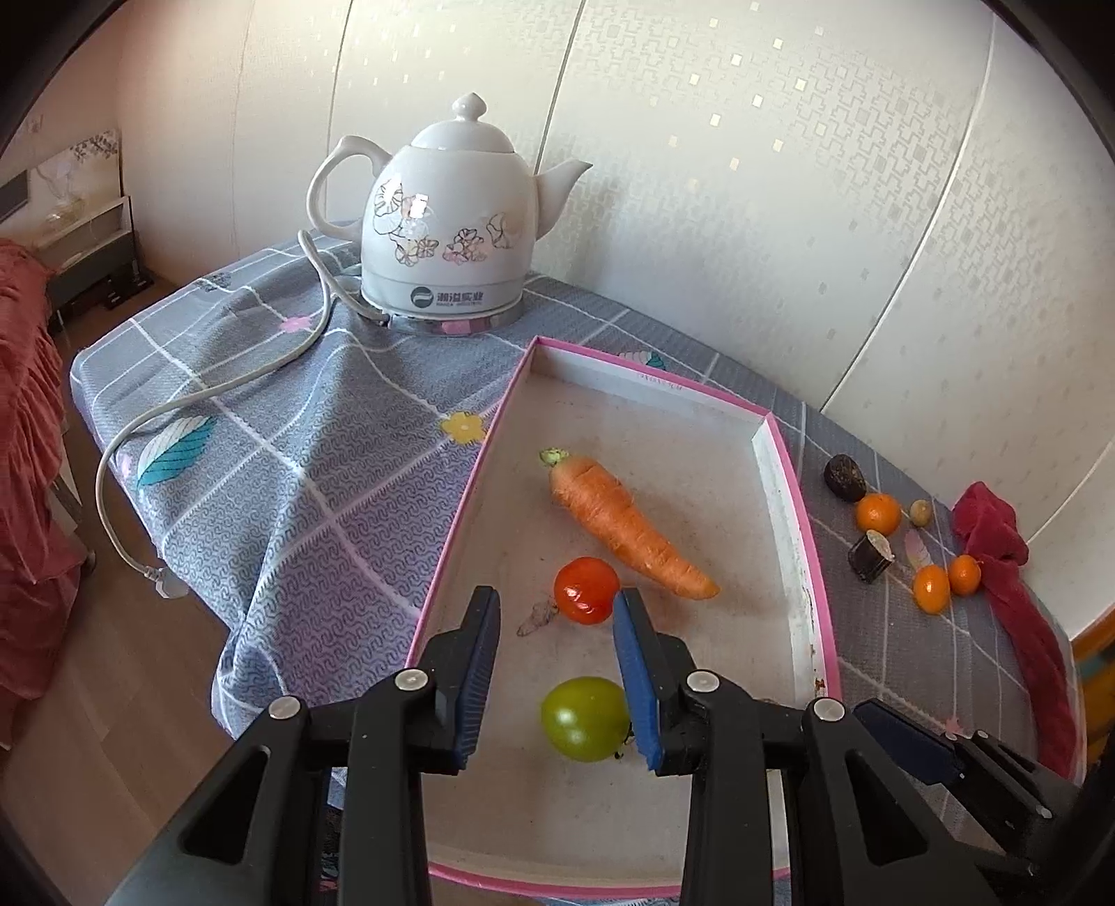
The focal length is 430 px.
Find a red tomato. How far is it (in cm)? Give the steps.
Position in the image: (587, 589)
Opposite edges: (573, 621), (596, 557)
Span in pixels = √((596 − 573)² + (621 − 557)²) = 68 px
Actual span ≈ 2.9 cm
Depth = focal length × actual span ÷ span in pixels = 430 × 2.9 ÷ 68 = 18.3 cm
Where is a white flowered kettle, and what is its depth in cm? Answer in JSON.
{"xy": [454, 224], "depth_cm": 25.5}
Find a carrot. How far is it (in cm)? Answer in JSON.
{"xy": [628, 530], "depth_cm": 19.8}
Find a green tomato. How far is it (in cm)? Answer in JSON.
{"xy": [584, 718], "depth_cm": 12.9}
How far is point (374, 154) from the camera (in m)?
0.236
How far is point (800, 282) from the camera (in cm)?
32.9
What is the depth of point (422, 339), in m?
0.309
